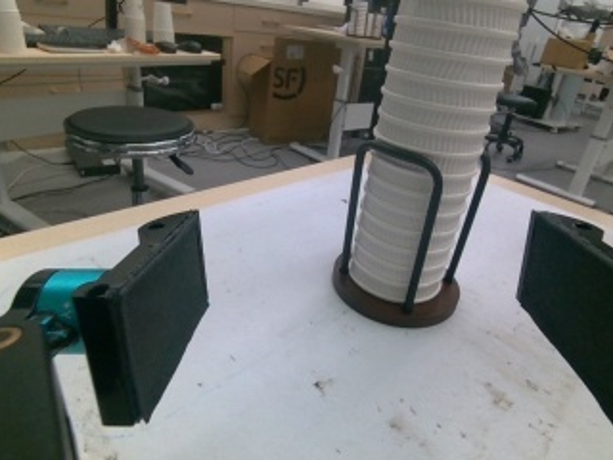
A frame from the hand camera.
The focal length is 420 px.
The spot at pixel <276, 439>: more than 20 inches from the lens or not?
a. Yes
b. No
b
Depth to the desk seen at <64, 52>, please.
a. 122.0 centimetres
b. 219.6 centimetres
a
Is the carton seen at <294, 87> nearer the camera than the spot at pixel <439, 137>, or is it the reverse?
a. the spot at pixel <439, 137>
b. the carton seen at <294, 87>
a
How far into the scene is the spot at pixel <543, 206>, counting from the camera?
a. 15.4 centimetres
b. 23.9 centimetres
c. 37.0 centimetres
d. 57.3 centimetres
d
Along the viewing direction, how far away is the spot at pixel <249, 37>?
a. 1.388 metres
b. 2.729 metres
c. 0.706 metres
b
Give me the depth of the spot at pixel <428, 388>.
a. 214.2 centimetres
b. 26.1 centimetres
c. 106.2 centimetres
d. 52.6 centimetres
b
